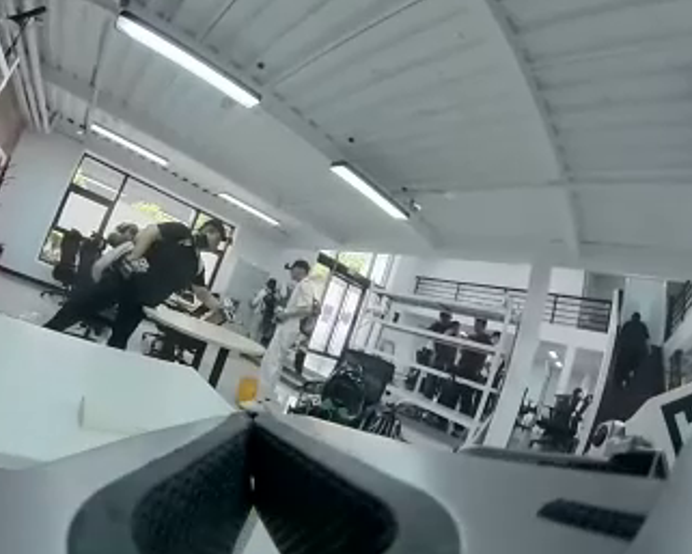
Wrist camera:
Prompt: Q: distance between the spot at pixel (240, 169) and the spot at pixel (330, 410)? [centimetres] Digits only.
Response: 359

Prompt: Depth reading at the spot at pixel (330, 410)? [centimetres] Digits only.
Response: 226

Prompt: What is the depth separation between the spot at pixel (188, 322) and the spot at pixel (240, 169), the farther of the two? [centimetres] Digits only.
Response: 215

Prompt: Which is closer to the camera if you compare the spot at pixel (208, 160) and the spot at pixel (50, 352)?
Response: spot at pixel (50, 352)

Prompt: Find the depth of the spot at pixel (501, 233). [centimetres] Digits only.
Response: 436

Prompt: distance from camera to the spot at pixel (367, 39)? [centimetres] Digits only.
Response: 199

